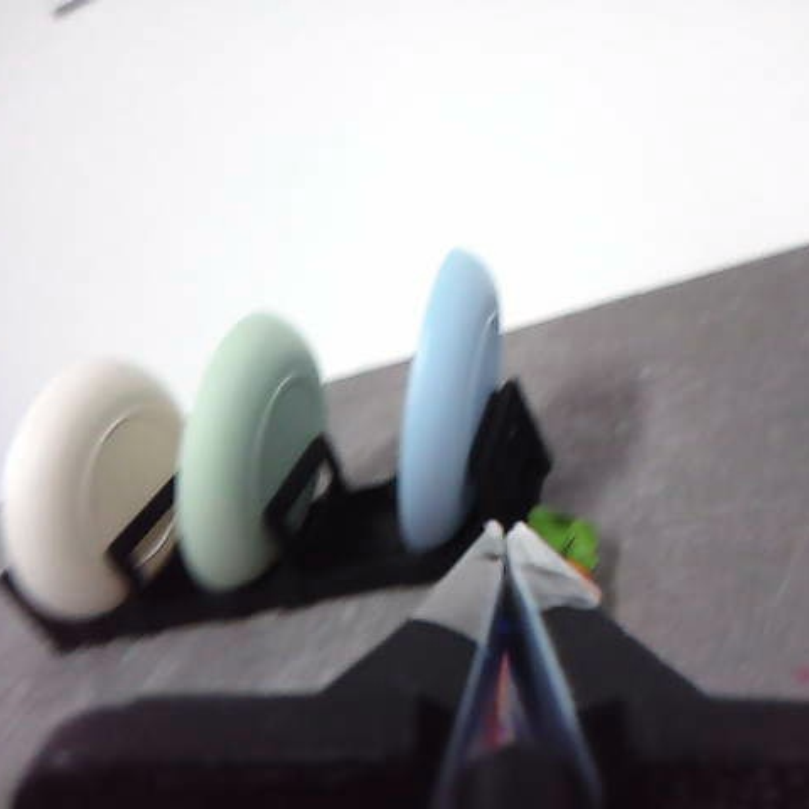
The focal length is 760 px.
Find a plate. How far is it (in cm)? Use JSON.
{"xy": [454, 375], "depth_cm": 40.0}
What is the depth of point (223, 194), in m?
0.827
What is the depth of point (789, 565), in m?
0.398
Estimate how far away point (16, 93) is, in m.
0.807
